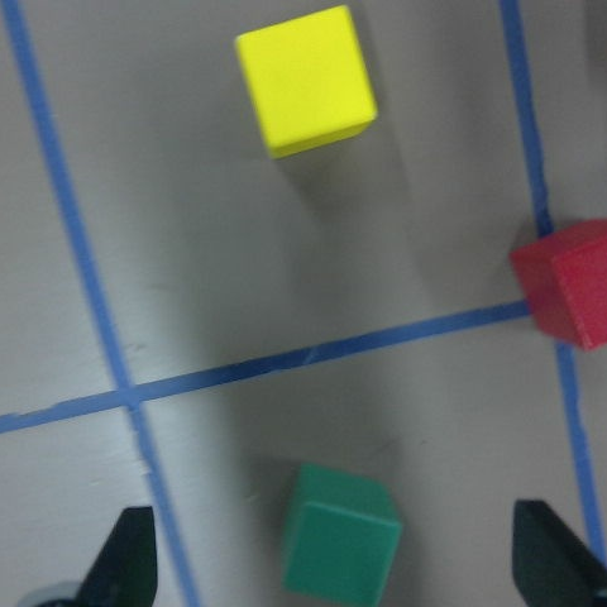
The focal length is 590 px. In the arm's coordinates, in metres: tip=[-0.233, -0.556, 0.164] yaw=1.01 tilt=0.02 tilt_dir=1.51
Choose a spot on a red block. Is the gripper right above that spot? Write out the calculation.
Red block: pixel (593, 278)
Where the gripper would land: (303, 380)
Gap right in the image ≈ 0.132 m
Gap up in the image ≈ 0.056 m
Image right, in the arm's axes = (cos(yaw), sin(yaw)) = (cos(1.01), sin(1.01)) = (0.532, 0.847)
Image up, in the arm's axes = (-sin(yaw), cos(yaw)) = (-0.847, 0.532)
Move = gap right × image right + gap up × image up = 0.132 × (0.532, 0.847) + 0.056 × (-0.847, 0.532) = (0.023, 0.142) m
New position = tip + move = (-0.233, -0.556) + (0.023, 0.142) = (-0.210, -0.414) m
Length of the move = √(0.023² + 0.142²) = 0.144 m
Lined up (within 0.02 m)? 0.144 ≥ 0.02, so no
